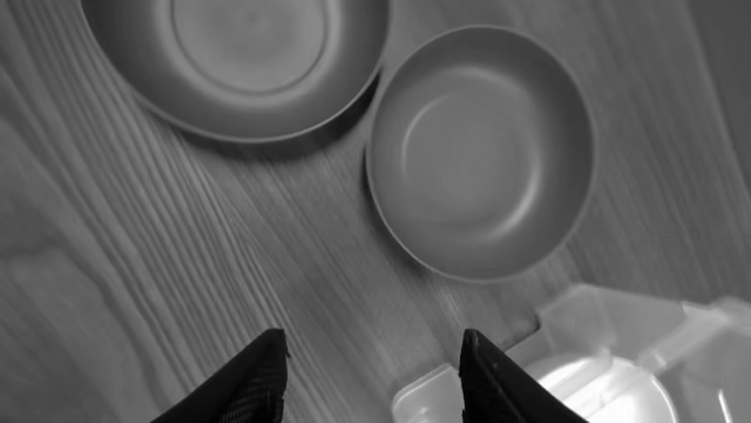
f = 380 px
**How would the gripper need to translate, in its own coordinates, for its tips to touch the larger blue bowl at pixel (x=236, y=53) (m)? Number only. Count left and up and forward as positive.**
0.109, 0.054, 0.248

